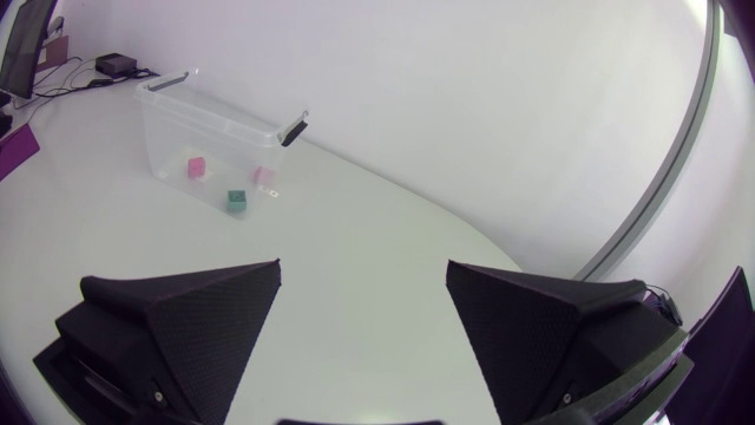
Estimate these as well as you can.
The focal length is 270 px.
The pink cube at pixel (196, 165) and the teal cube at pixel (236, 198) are 8.6 centimeters apart.
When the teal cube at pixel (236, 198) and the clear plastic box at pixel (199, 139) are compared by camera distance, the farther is the teal cube.
